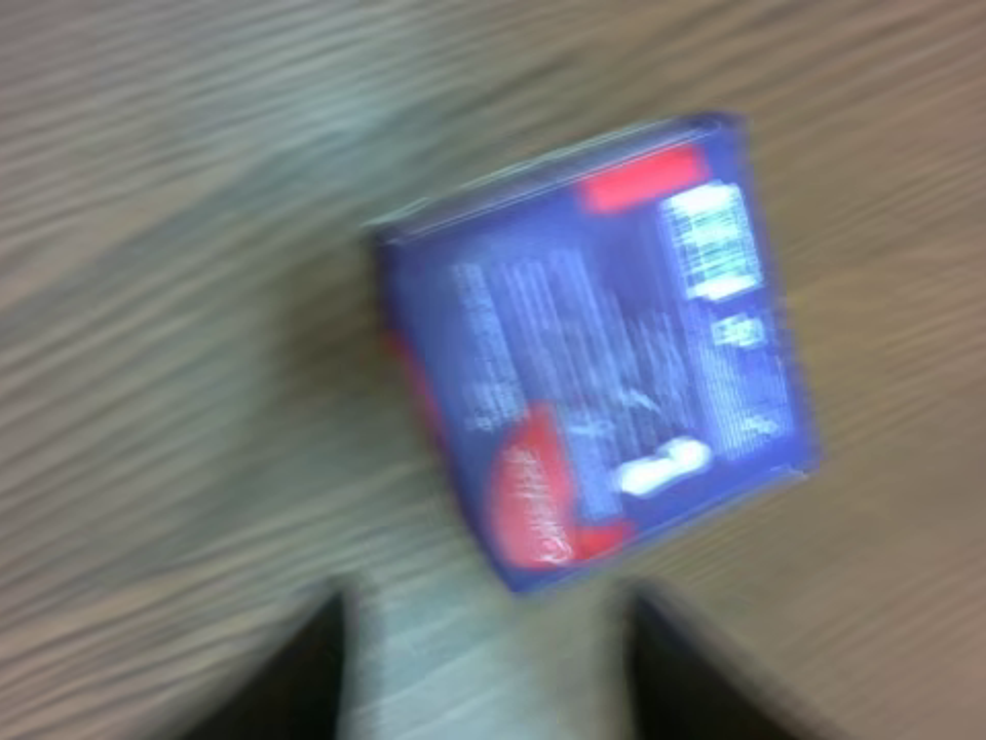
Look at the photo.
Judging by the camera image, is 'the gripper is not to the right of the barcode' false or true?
true

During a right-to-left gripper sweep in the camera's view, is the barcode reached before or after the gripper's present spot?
before

